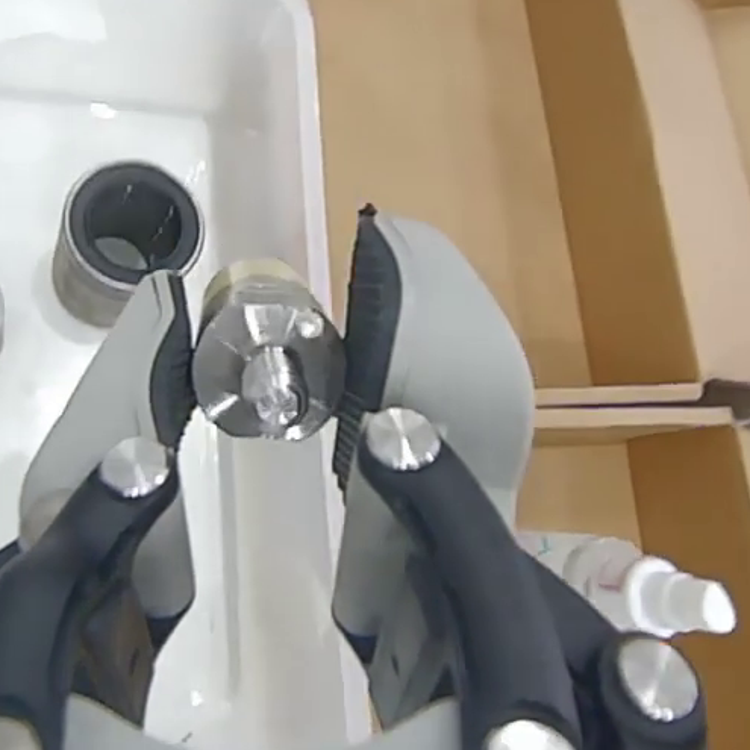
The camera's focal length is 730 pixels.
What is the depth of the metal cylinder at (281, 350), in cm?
11.4
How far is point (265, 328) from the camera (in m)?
0.114
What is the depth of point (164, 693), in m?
0.289
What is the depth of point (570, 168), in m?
0.425
